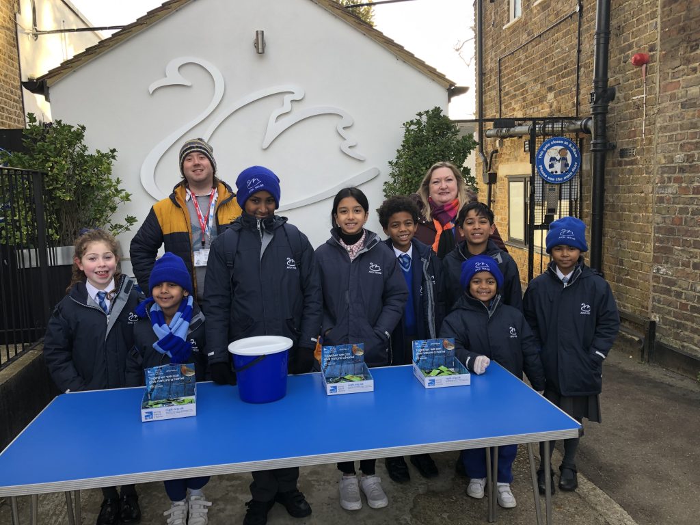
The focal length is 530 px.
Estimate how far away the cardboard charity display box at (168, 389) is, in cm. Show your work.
Opposite edges: (168, 364), (168, 419)
Physical size: about 23.3 cm
Size in pixels = 419 - 364 = 55 px
Depth = focal length * physical size / size in pixels = 530 * 23.3 / 55 = 224.5 cm
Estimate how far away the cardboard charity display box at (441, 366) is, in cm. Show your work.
Opposite edges: (413, 372), (469, 372)
Physical size: about 27.6 cm
Size in pixels = 469 - 413 = 56 px
Depth = focal length * physical size / size in pixels = 530 * 27.6 / 56 = 261.2 cm
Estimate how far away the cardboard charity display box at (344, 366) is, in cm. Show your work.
Opposite edges: (321, 372), (370, 372)
Physical size: about 23.1 cm
Size in pixels = 370 - 321 = 49 px
Depth = focal length * physical size / size in pixels = 530 * 23.1 / 49 = 249.9 cm
